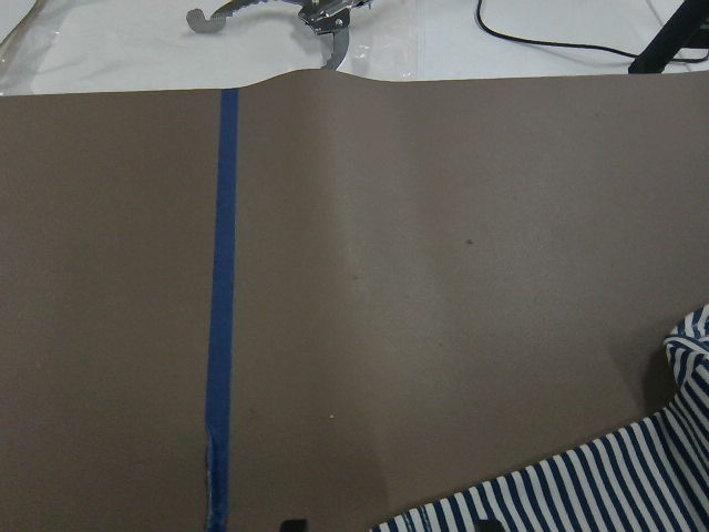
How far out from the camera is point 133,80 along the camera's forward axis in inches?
17.47

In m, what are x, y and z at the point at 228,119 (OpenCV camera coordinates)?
(-0.072, -0.085, 0.293)

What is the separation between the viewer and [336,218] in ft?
0.86

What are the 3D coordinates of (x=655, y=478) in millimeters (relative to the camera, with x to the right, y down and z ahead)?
(121, 85, 207)

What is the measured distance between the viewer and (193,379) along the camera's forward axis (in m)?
0.22

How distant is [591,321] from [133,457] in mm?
208

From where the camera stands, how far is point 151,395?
21.7 cm

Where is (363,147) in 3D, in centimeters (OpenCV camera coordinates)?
(0.5, -6.7, 28.7)

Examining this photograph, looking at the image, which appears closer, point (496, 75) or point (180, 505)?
point (180, 505)

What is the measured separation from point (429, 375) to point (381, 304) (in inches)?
1.54

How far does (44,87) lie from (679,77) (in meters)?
0.48

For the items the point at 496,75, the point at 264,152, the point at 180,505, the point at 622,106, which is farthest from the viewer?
the point at 496,75

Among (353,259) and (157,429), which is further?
(353,259)

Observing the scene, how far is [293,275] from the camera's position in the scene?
24.6 centimetres

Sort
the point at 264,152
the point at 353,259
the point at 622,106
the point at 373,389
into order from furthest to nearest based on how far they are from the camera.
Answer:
the point at 622,106 → the point at 264,152 → the point at 353,259 → the point at 373,389

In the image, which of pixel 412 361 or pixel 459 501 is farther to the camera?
pixel 412 361

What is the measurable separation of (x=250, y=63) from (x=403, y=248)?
0.29 meters

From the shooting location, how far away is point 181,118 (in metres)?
0.29

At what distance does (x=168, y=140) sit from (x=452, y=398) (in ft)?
0.67

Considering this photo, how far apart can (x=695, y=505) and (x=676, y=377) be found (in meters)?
0.05

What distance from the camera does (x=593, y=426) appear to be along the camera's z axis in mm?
217

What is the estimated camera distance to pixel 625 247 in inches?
10.30

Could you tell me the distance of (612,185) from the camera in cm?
28.1
